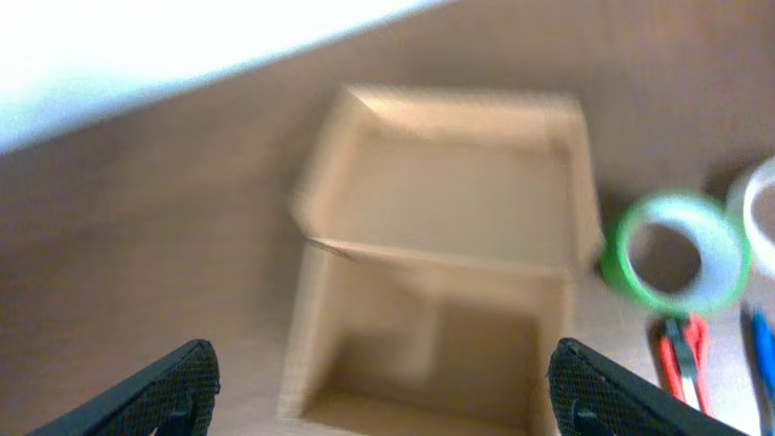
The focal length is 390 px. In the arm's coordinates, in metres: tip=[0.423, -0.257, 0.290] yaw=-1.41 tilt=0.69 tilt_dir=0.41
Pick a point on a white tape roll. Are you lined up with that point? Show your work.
White tape roll: at (752, 189)
Where the gripper would land if it went straight down: (448, 318)
Offset right in the image ≈ 0.261 m
Offset up in the image ≈ 0.112 m
Image right, in the arm's axes = (cos(yaw), sin(yaw)) = (cos(-1.41), sin(-1.41)) = (0.160, -0.987)
Image up, in the arm's axes = (-sin(yaw), cos(yaw)) = (0.987, 0.160)
Move = offset right × image right + offset up × image up = 0.261 × (0.160, -0.987) + 0.112 × (0.987, 0.160) = (0.152, -0.240) m
New position = tip + move = (0.423, -0.257) + (0.152, -0.240) = (0.575, -0.497) m
Length of the move = √(0.152² + (-0.240)²) = 0.284 m
Lined up (within 0.02 m)? 0.284 ≥ 0.02, so no
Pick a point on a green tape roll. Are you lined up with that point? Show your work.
Green tape roll: at (690, 213)
Where the gripper would land if it went straight down: (448, 318)
Offset right in the image ≈ 0.204 m
Offset up in the image ≈ 0.089 m
Image right, in the arm's axes = (cos(yaw), sin(yaw)) = (cos(-1.41), sin(-1.41)) = (0.160, -0.987)
Image up, in the arm's axes = (-sin(yaw), cos(yaw)) = (0.987, 0.160)
Move = offset right × image right + offset up × image up = 0.204 × (0.160, -0.987) + 0.089 × (0.987, 0.160) = (0.120, -0.187) m
New position = tip + move = (0.423, -0.257) + (0.120, -0.187) = (0.543, -0.444) m
Length of the move = √(0.120² + (-0.187)²) = 0.222 m
Lined up (within 0.02 m)? 0.222 ≥ 0.02, so no
